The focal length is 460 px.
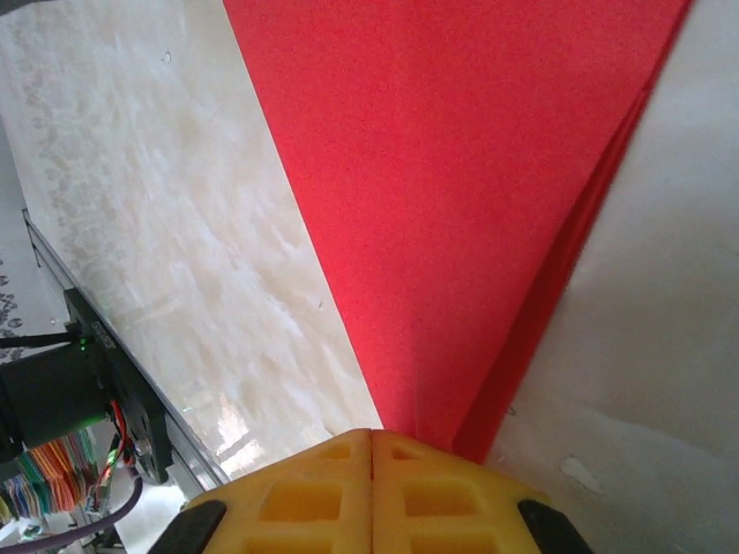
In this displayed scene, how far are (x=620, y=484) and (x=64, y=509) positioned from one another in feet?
2.863

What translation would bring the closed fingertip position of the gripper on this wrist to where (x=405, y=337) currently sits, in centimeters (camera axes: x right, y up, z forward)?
(0.6, 2.4, -0.4)

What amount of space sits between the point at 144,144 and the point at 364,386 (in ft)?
0.432

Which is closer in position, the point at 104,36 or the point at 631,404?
the point at 631,404

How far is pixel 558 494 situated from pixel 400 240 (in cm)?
5.1

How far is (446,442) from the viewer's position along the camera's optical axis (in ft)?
0.290

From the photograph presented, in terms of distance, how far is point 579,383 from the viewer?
6.8 centimetres

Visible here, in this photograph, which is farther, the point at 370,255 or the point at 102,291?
the point at 102,291

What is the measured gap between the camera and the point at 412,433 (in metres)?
0.095

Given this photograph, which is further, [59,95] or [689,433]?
[59,95]

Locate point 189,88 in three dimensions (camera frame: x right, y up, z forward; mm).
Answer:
(-53, 57, 133)

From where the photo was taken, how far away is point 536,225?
2.51 inches

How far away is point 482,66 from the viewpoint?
2.46 inches

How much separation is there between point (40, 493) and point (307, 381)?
2.491 ft

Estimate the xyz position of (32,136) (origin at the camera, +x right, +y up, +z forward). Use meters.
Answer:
(-0.261, 0.113, 0.348)

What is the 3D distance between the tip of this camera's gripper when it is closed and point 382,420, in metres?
0.011

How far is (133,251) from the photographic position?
0.226m

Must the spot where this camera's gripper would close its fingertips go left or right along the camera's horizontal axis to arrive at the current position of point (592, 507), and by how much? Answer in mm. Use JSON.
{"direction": "right", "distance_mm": 35}

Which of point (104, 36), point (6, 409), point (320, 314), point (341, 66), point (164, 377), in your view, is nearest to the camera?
point (341, 66)

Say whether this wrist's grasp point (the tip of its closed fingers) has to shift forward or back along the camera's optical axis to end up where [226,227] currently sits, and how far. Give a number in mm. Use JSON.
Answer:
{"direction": "forward", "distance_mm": 47}

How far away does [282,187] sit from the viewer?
0.112 m

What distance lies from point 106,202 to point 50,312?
0.456 meters

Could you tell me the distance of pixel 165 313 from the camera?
213mm

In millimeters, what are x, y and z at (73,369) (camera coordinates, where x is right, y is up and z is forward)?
(-206, -61, 313)

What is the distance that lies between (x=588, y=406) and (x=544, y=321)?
0.014 m

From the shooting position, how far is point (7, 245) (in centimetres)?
53.5

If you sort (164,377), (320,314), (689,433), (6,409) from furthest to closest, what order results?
(6,409) → (164,377) → (320,314) → (689,433)
